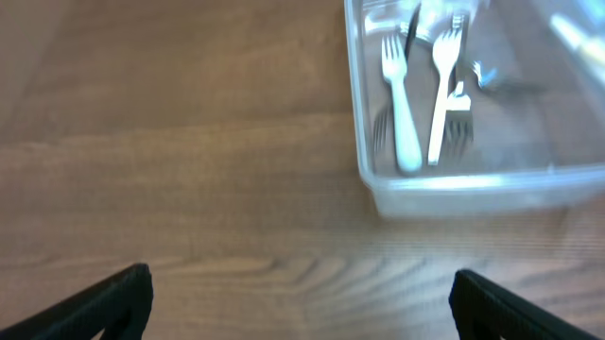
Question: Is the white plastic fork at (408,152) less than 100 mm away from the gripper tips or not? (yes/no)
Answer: no

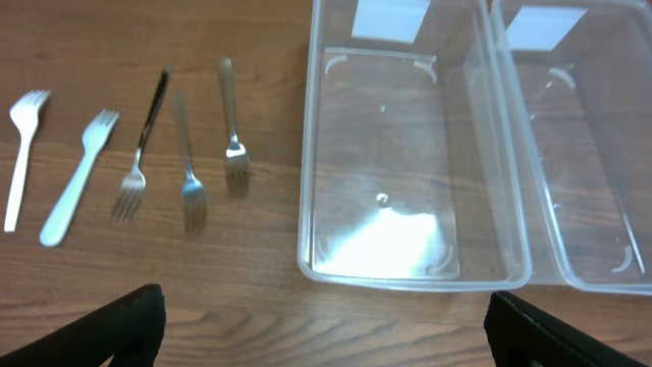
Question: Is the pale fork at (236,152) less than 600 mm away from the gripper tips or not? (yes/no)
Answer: yes

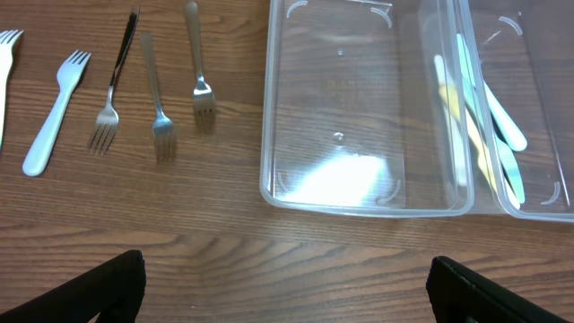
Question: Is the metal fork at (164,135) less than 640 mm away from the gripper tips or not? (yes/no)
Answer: yes

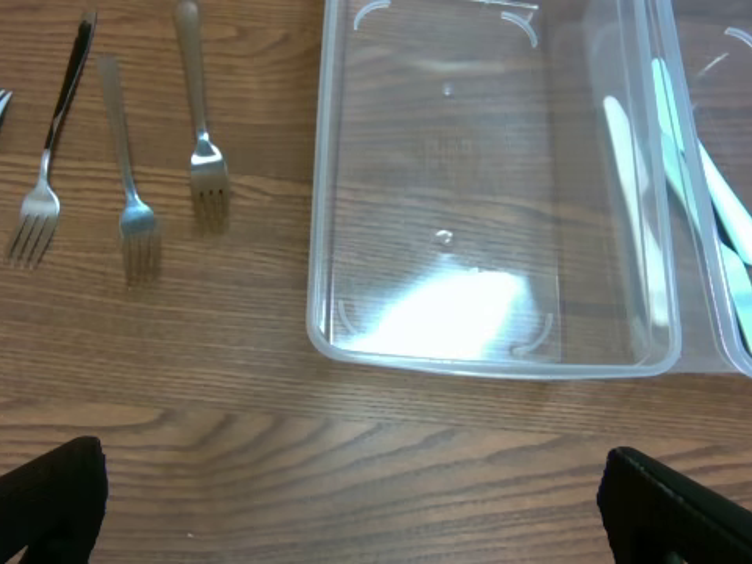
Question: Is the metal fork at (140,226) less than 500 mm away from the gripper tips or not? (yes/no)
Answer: yes

